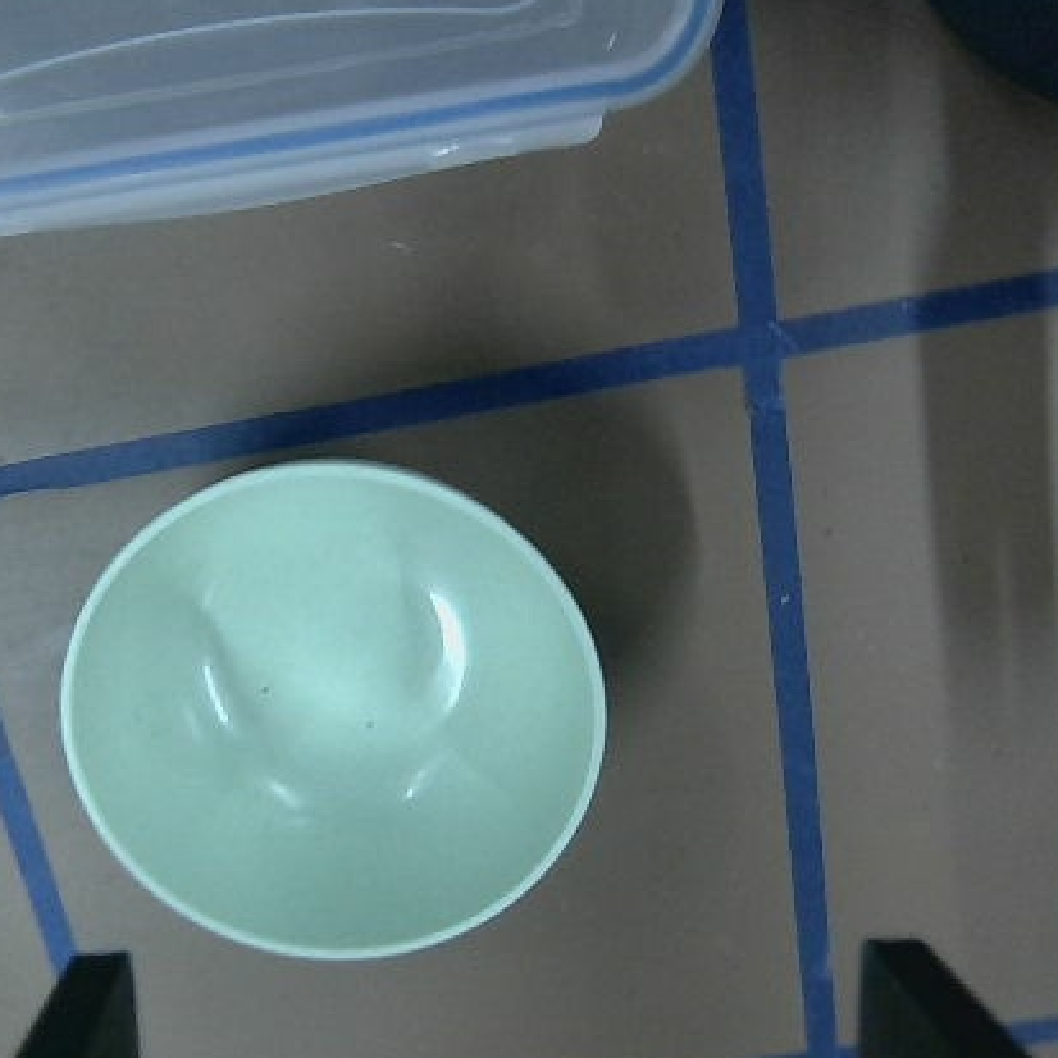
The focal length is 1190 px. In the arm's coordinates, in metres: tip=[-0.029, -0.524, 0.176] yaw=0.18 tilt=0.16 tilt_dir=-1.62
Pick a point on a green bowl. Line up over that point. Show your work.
Green bowl: pixel (331, 682)
Spot straight below the gripper: (467, 590)
Error right in the picture ~ -0.040 m
Error up in the picture ~ -0.032 m
Picture right, in the arm's axes = (cos(yaw), sin(yaw)) = (cos(0.18), sin(0.18)) = (0.984, 0.179)
Picture up, in the arm's axes = (-sin(yaw), cos(yaw)) = (-0.179, 0.984)
Move = error right * picture right + error up * picture up = -0.040 * (0.984, 0.179) + (-0.032) * (-0.179, 0.984) = (-0.034, -0.039) m
Target = tip + move = (-0.029, -0.524) + (-0.034, -0.039) = (-0.063, -0.563) m
Distance to move = sqrt((-0.034)**2 + (-0.039)**2) = 0.052 m
Already lined up (within 0.02 m)? 0.052 >= 0.02, so no
